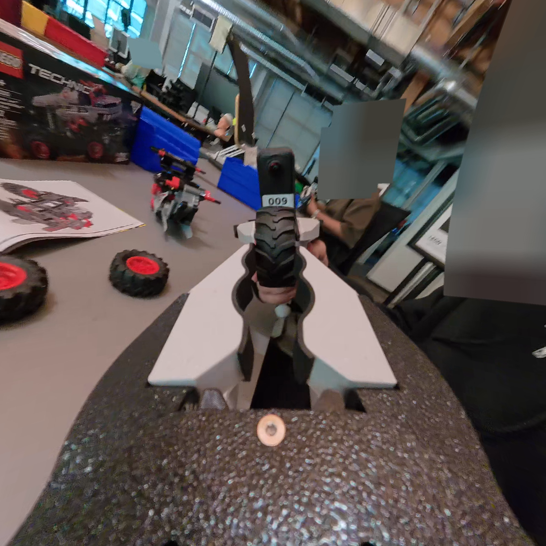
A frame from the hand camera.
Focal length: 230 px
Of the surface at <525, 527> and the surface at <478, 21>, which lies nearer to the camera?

surface at <525, 527>

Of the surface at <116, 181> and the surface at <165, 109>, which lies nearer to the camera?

surface at <116, 181>

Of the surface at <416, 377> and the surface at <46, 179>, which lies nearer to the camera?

surface at <416, 377>

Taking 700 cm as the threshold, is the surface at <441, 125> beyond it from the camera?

no

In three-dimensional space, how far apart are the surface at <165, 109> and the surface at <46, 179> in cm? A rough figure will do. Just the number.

316

